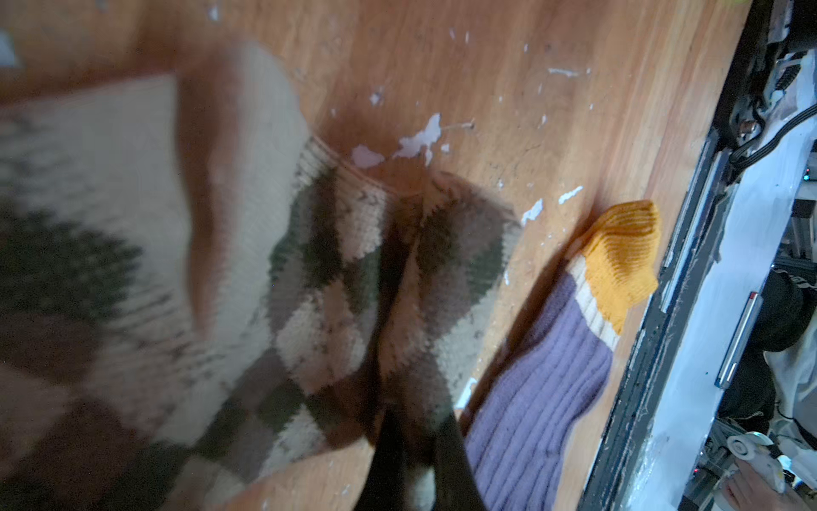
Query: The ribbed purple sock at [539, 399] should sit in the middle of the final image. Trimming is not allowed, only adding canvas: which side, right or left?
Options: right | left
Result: right
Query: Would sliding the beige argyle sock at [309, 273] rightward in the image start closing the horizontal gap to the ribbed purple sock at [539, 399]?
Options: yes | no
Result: yes
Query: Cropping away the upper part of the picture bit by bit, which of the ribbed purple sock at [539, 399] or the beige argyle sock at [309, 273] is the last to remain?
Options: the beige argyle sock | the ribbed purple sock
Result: the ribbed purple sock
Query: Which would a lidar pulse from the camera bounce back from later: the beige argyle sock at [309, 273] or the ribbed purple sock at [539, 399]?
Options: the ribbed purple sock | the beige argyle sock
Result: the ribbed purple sock
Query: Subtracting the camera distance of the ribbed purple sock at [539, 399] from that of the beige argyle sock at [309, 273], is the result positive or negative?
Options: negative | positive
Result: negative
